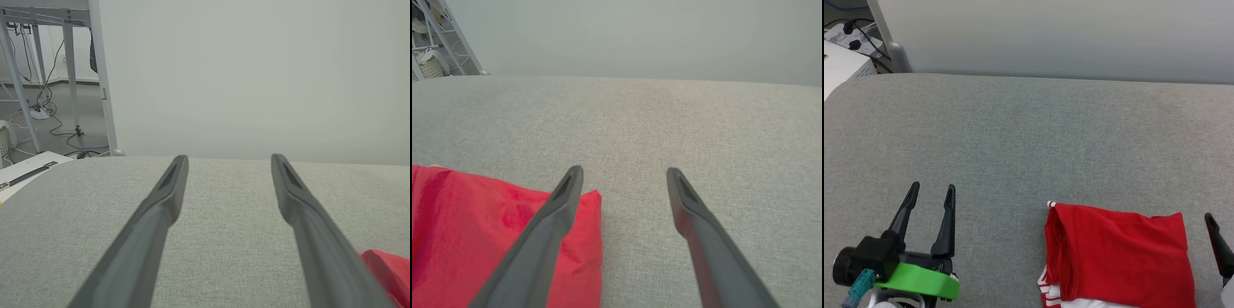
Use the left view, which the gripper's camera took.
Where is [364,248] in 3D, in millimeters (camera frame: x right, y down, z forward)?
(206, 123, 252)

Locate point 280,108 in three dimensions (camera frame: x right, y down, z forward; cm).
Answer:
(21.7, -13.1, 58.0)

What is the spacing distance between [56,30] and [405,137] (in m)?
3.028

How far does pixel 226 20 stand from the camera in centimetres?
49.0

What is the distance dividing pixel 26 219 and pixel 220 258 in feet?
0.892

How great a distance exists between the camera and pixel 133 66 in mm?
538

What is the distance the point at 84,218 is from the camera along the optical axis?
0.301m

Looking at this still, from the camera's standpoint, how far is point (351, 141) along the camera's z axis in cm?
62.4

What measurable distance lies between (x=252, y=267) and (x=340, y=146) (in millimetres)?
569

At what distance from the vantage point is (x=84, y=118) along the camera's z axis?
1.698m

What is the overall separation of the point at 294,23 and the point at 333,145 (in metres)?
0.380

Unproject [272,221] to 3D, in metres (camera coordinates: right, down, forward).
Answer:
(0.094, 0.095, 0.290)

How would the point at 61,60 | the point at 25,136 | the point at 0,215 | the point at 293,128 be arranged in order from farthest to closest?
the point at 61,60 → the point at 25,136 → the point at 293,128 → the point at 0,215

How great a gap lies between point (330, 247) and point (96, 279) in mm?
68

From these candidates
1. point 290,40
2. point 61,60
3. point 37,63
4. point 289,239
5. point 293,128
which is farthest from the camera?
point 61,60

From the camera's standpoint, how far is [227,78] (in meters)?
0.548

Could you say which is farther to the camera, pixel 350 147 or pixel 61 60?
pixel 61 60

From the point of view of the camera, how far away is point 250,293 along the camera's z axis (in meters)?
0.211

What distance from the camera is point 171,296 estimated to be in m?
0.210

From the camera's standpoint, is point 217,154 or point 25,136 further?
point 25,136

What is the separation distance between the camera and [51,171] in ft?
1.395

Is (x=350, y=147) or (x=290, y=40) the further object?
(x=350, y=147)

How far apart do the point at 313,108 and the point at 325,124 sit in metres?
0.069
